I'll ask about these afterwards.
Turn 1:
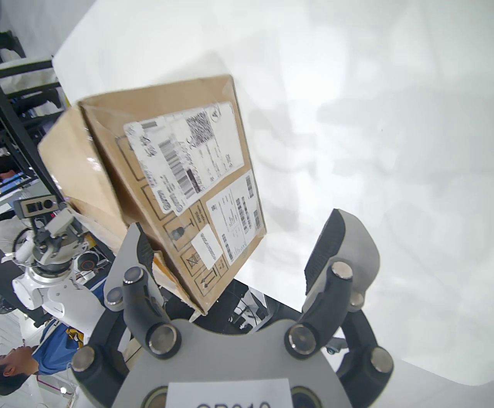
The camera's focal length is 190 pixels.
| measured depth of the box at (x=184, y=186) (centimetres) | 17.5 |
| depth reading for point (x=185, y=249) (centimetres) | 18.8 |
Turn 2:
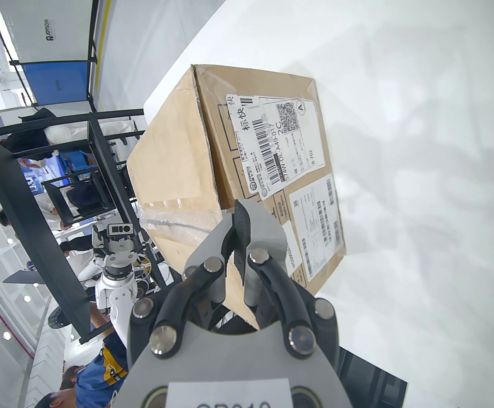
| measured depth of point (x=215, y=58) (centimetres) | 30.9 |
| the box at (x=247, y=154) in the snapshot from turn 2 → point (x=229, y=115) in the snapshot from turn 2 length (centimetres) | 3.2 |
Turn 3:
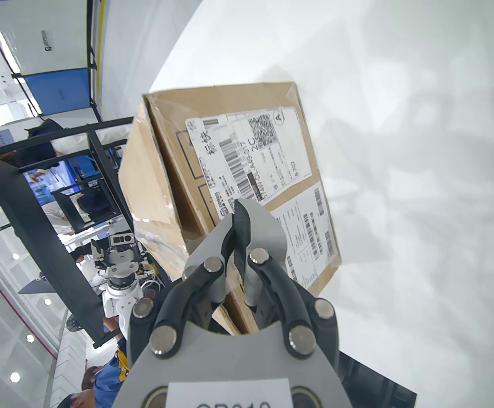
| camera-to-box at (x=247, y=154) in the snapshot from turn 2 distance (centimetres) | 14.6 |
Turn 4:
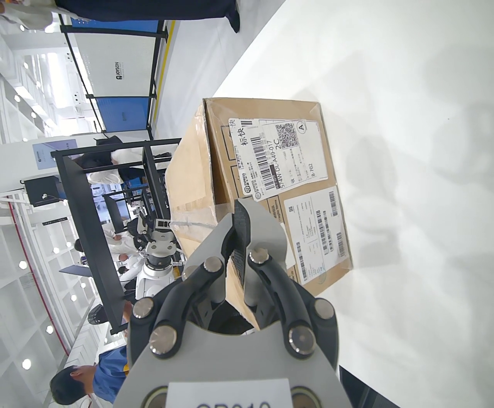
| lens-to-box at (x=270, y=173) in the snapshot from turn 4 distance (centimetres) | 19.6 |
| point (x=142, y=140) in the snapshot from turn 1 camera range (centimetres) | 13.8 |
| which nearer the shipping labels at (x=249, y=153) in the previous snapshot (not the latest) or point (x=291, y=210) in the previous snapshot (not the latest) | shipping labels at (x=249, y=153) in the previous snapshot (not the latest) |
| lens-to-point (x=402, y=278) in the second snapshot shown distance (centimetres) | 21.4 |
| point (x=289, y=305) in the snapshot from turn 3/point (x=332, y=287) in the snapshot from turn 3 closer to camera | point (x=289, y=305) in the snapshot from turn 3 |
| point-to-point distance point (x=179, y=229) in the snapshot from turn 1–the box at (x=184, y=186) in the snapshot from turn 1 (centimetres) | 4.1 |
